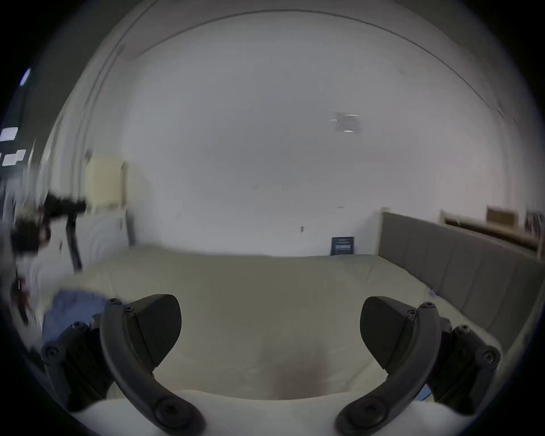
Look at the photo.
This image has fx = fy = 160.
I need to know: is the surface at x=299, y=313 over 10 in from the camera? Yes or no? yes
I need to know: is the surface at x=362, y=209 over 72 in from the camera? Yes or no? no
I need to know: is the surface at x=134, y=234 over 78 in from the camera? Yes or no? no
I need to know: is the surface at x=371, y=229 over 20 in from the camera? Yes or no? yes
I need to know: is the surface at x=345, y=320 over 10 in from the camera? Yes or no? yes
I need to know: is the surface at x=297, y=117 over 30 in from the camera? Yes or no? yes
